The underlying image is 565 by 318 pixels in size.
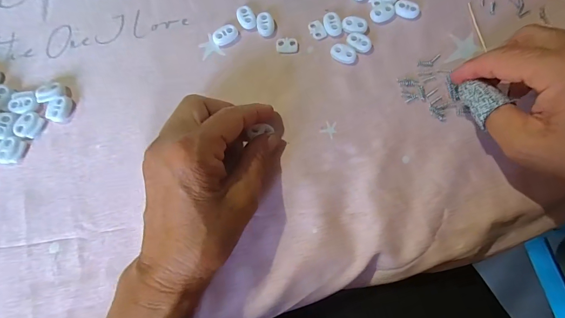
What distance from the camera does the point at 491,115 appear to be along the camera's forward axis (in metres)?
0.209

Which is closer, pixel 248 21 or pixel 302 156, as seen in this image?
pixel 302 156

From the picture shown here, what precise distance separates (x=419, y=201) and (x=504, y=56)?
0.371 feet

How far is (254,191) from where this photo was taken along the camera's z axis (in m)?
0.220

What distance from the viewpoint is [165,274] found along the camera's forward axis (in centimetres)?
19.6

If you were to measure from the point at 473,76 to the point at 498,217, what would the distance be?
10.6 centimetres

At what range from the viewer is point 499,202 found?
0.231 metres

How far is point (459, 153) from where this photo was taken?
0.244m

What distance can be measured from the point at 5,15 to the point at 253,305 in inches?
13.18

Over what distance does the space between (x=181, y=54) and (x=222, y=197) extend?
5.85 inches

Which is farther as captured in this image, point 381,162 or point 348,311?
point 348,311

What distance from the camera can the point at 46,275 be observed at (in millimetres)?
249

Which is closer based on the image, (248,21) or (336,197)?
(336,197)

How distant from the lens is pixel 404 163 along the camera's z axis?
0.246 metres

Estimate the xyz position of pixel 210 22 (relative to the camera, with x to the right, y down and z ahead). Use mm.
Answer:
(-63, -122, 290)

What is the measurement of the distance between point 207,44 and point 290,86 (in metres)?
0.084

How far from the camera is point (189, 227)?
0.196m

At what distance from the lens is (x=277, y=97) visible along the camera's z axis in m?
0.268

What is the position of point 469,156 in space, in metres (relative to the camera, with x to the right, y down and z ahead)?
(0.148, -0.002, 0.243)

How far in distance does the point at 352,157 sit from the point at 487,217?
0.361 feet

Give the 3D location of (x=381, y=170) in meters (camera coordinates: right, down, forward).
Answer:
(0.078, 0.009, 0.245)
